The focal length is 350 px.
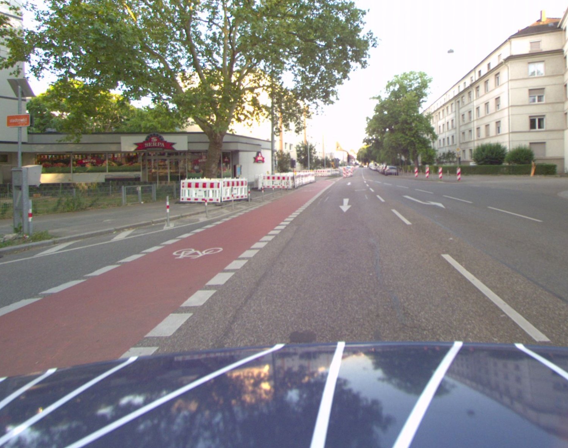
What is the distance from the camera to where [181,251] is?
26.1ft

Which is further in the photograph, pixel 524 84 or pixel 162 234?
pixel 524 84

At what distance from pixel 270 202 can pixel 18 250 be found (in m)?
10.5

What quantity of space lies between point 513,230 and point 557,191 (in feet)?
38.8

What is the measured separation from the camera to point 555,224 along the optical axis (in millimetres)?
8298

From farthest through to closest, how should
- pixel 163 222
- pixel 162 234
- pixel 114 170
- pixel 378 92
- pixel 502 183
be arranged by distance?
pixel 378 92 → pixel 114 170 → pixel 502 183 → pixel 163 222 → pixel 162 234

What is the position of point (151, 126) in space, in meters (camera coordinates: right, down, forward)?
(-16.89, -12.98, 47.57)

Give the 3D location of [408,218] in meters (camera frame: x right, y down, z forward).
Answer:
(3.80, -0.15, 10.04)

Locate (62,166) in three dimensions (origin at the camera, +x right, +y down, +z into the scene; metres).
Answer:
(-15.29, -4.35, 27.22)

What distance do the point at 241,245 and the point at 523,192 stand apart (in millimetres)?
15513

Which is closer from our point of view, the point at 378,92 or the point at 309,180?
the point at 309,180

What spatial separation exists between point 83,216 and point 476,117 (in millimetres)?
50035

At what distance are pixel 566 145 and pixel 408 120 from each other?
22099mm

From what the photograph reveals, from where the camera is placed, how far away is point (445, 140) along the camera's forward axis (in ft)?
212

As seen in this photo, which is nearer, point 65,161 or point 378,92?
point 65,161

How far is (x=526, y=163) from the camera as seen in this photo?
97.6 ft

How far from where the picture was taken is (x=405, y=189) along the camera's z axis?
20.8 metres

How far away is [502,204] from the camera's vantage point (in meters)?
12.2

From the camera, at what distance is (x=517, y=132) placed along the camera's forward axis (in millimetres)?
34164

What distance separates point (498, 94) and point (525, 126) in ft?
20.7

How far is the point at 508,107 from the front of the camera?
114ft

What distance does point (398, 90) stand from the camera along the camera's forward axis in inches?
2110

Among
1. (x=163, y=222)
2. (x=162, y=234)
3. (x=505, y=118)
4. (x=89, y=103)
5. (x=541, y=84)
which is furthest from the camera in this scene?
(x=505, y=118)
